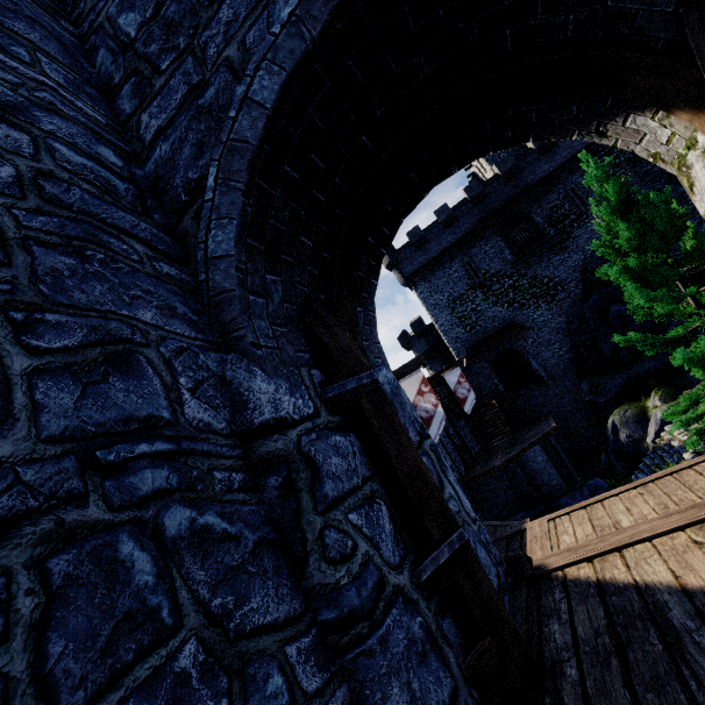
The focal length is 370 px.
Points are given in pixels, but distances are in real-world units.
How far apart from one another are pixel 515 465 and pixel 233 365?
23.4 meters

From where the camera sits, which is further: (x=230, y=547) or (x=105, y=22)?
(x=105, y=22)

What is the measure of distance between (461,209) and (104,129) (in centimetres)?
3447

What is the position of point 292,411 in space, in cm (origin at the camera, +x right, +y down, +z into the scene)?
(-33, 32, 203)

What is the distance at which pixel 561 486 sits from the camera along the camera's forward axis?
71.4ft

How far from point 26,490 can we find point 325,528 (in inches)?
45.2

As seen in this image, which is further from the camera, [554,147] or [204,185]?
[554,147]

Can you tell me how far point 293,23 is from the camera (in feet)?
6.51

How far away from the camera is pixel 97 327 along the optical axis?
160 centimetres

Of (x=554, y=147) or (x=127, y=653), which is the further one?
(x=554, y=147)

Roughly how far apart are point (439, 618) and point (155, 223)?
2850 millimetres

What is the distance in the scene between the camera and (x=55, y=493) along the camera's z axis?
1.14 m

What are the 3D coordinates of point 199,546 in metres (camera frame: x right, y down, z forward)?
(-0.59, 0.75, 1.42)

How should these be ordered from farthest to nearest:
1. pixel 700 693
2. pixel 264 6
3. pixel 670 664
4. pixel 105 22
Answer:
pixel 105 22, pixel 264 6, pixel 670 664, pixel 700 693

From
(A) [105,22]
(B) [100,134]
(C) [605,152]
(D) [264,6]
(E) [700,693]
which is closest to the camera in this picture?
(E) [700,693]

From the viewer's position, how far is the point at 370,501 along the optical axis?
215cm

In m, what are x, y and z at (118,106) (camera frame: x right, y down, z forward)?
(-1.64, -1.72, 2.62)

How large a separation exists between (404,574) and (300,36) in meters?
2.91

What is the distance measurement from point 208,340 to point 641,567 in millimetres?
3315

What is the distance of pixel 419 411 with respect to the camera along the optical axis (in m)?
14.6

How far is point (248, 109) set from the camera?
82.5 inches

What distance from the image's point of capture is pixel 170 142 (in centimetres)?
246

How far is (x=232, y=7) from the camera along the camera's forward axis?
2.30 meters
